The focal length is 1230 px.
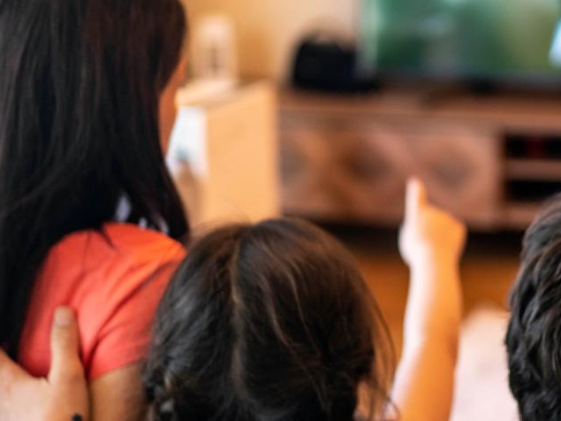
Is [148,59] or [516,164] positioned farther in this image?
[516,164]

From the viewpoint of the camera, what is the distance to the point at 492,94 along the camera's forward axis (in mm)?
3600

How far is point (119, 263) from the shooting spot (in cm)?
118

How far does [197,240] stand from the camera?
1174mm

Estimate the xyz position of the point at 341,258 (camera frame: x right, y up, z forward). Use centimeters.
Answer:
(6, -5, 118)

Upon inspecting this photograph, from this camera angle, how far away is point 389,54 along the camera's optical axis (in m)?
3.57

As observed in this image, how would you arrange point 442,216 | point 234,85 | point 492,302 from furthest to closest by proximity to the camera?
point 234,85 > point 492,302 > point 442,216

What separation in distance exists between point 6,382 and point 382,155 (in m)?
2.41

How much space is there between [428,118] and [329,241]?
227 cm

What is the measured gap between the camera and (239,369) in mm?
1106

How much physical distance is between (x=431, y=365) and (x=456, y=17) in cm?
227

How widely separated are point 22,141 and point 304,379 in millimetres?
338

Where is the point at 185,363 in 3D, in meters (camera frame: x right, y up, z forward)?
(-0.08, -0.14, 1.11)

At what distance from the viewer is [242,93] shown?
334 centimetres

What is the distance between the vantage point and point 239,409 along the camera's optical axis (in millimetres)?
1119

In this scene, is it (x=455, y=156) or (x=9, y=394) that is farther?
(x=455, y=156)

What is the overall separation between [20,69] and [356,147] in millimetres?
2385

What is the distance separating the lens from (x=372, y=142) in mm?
3481

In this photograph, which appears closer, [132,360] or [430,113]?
[132,360]

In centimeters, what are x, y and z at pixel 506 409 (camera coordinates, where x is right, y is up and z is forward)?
(42, -37, 226)

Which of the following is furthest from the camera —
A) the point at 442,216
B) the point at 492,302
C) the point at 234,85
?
the point at 234,85

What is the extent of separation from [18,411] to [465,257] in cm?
245

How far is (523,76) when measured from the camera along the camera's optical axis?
135 inches
